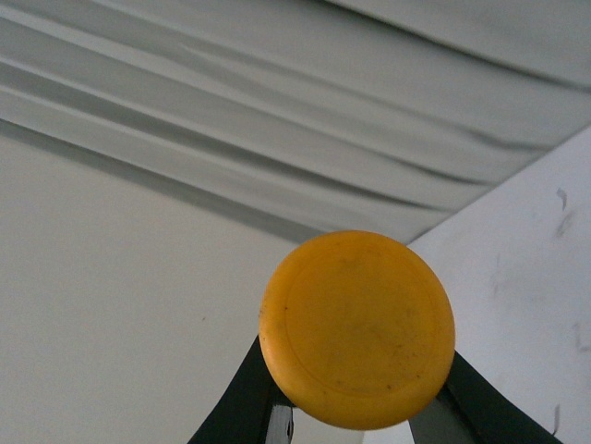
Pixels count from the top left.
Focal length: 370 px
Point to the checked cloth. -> Not in frame.
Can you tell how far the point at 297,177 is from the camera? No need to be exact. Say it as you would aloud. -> Twenty-seven inches.
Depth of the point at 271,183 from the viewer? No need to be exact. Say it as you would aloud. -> Twenty-nine inches.
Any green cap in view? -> No.
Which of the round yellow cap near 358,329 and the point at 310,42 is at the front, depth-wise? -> The round yellow cap near 358,329.
